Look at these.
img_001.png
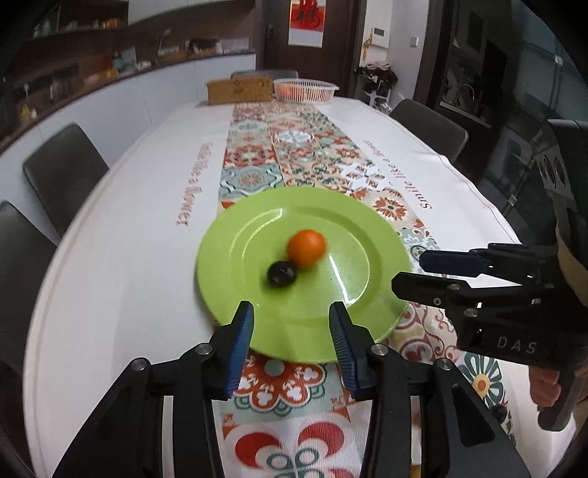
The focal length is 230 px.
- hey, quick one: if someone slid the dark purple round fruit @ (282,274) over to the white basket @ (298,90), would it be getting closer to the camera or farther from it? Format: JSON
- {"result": "farther"}
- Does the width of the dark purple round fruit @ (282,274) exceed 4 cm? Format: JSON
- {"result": false}
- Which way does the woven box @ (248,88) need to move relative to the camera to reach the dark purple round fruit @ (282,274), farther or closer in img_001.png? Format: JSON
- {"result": "closer"}
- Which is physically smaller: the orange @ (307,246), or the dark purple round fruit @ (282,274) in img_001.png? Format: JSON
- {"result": "dark purple round fruit"}
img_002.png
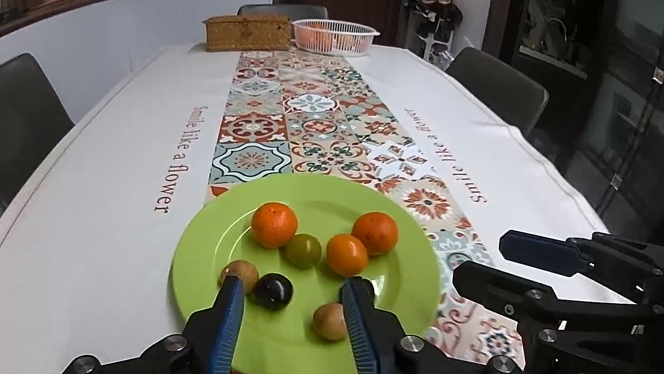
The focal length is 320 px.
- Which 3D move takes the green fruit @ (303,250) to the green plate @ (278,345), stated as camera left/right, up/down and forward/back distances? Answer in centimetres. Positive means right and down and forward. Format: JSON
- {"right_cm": -1.8, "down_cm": 5.8, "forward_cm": -5.1}
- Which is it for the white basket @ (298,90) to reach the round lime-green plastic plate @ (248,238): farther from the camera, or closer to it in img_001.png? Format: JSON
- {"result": "closer"}
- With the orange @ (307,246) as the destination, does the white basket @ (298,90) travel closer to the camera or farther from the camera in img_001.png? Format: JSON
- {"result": "closer"}
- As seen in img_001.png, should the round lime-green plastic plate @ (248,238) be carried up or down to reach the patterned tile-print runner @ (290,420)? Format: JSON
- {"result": "down"}
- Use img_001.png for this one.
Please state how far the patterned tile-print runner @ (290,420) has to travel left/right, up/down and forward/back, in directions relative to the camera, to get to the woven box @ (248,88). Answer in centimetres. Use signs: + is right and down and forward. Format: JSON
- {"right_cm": -16.1, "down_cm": -73.1, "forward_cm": 54.4}
